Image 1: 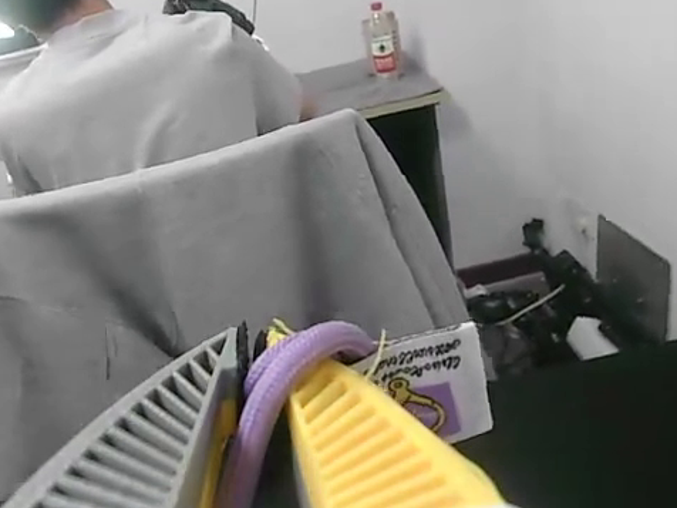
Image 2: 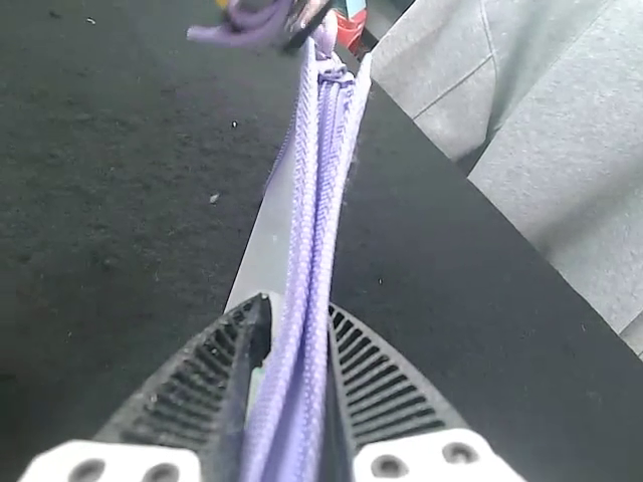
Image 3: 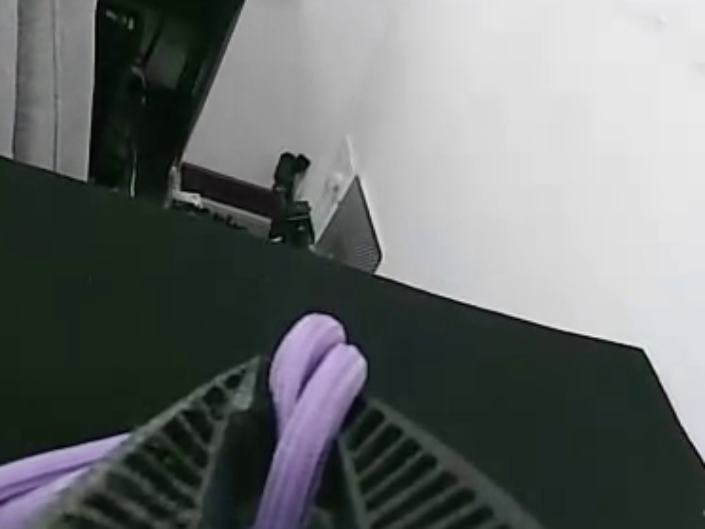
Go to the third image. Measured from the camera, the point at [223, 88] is 2.1 m away.
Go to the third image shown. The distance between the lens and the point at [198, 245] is 0.6 m.
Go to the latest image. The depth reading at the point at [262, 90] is 2.1 m.
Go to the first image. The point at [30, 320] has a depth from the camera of 0.7 m.
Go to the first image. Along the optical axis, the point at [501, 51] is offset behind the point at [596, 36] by 0.4 m.
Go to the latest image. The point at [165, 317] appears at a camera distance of 0.5 m.
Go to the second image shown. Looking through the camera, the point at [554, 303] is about 0.4 m away.
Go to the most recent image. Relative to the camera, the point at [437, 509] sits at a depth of 0.1 m.
